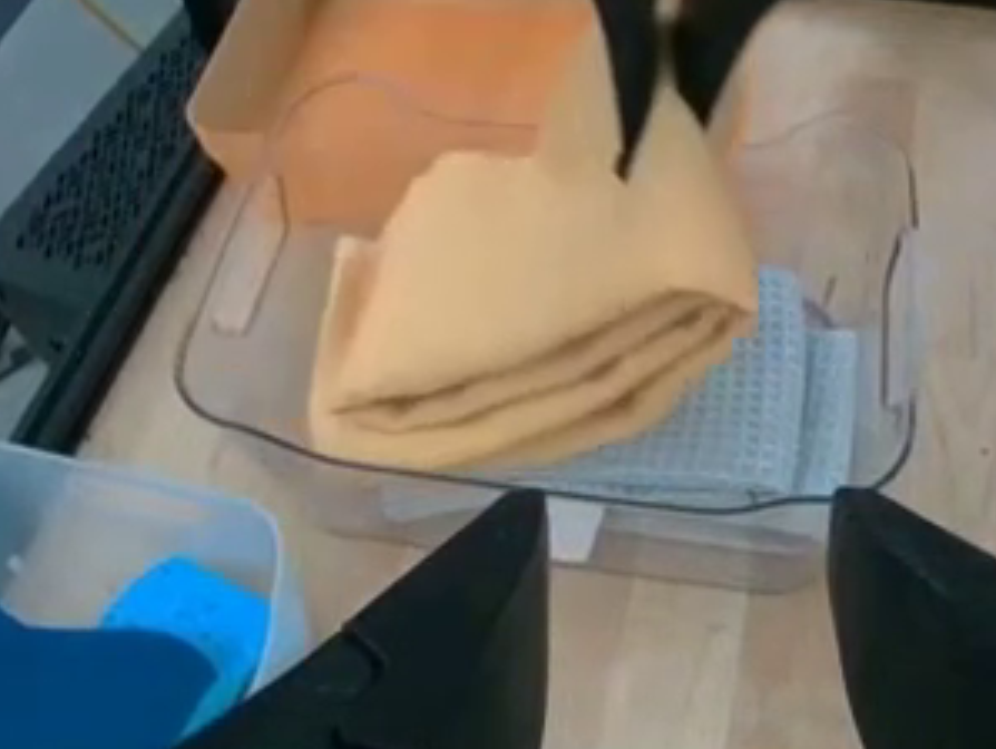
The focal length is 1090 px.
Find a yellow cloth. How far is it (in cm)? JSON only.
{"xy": [546, 295], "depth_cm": 37.2}
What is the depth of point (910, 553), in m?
0.088
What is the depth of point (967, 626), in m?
0.075
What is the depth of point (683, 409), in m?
0.411
